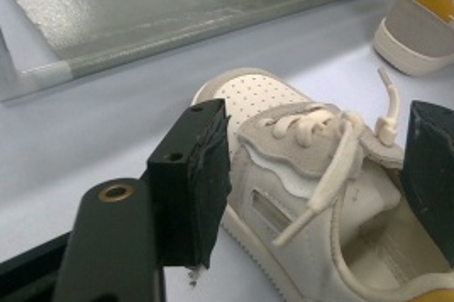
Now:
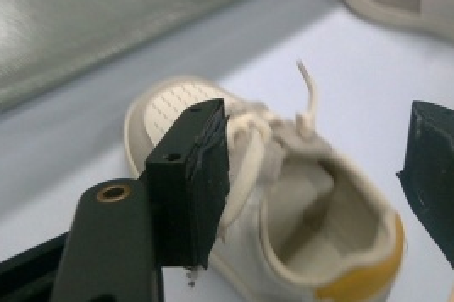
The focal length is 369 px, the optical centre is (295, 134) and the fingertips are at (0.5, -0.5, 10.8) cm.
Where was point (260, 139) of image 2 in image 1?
[352, 135]
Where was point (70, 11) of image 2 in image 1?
out of view
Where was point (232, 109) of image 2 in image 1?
[304, 106]
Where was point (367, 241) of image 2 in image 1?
[443, 265]
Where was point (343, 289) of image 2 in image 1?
out of view
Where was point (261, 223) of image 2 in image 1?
[334, 223]
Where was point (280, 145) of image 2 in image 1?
[361, 146]
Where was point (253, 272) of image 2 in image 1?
[314, 277]
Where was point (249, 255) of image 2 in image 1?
[316, 258]
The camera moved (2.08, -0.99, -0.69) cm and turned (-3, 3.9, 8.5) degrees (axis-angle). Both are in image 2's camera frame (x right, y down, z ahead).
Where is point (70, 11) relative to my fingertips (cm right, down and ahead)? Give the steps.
Match in image 1: out of view, so can't triangulate
Depth by eye ≈ 26.6 cm
Right of the camera ≈ -16.4 cm
Down from the camera ≈ -9.0 cm
Offset = (right, down, depth) − fingertips = (-16.4, -9.0, 26.6) − (0.5, -0.5, 10.8) = (-16.9, -8.5, 15.8) cm
Between the fingers? no
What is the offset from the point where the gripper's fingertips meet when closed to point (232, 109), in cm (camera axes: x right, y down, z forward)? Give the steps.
Match in image 1: (304, 106)
Lens distortion: small
Corrected for the turn = (304, 106) rotated by (3, -3.9, -8.5) degrees = (273, 87)
Shift in x = 273 − 232 = 41 px
Pixels from centre = 273 − 295 = -22 px
Depth = (focal length × move right − pixels from centre × move ahead) ÷ shift = (369 × 2.08 − (-22) × (-0.69)) ÷ 41 = (767.52 − 15.18) ÷ 41 = 752.34 ÷ 41 = 18.3 cm
Right of the camera = (x − centre x) × depth ÷ focal length = (232 − 295) × 18.3 ÷ 369 = -3.1 cm
Down from the camera = (y − centre y) × depth ÷ focal length = (109 − 134) × 18.3 ÷ 369 = -1.2 cm
Offset = (right, down, depth) − fingertips = (-3.1, -1.2, 18.3) − (0.5, -0.5, 10.8) = (-3.6, -0.7, 7.5) cm
Between the fingers? no
